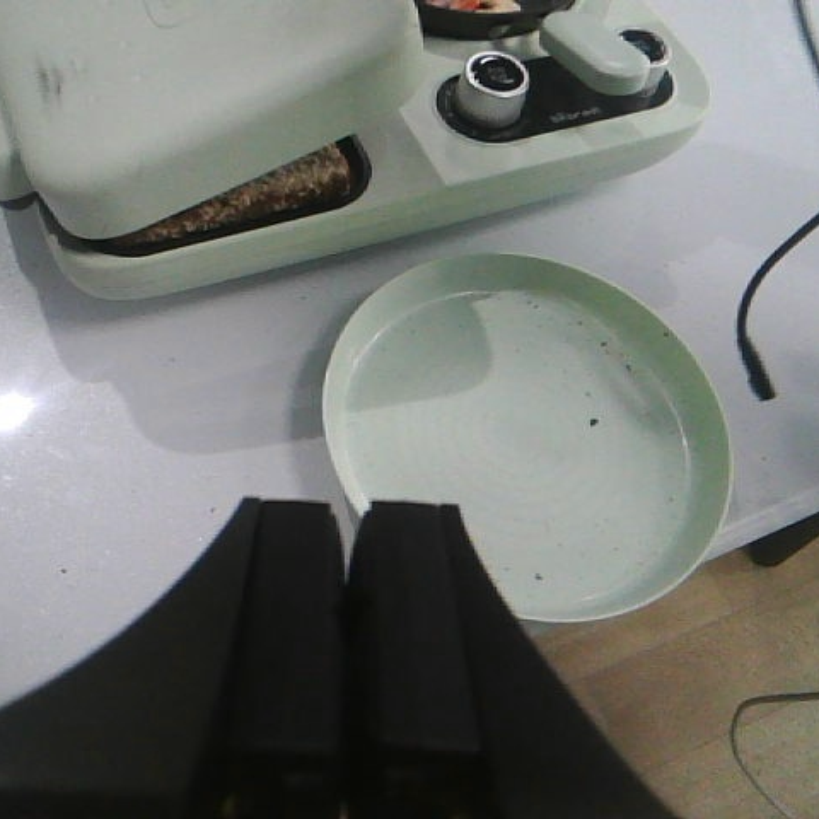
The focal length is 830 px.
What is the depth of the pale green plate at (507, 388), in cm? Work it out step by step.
Actual size ≈ 18.2 cm
Edge pixels: (355, 314), (709, 543)
Size in pixels = sqrt((709 - 355)^2 + (543 - 314)^2) = 422 px
Depth = focal length * actual size / size in pixels = 830 * 18.2 / 422 = 35.8 cm
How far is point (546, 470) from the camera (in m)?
0.38
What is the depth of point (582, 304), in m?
0.42
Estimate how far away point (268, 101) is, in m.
0.32
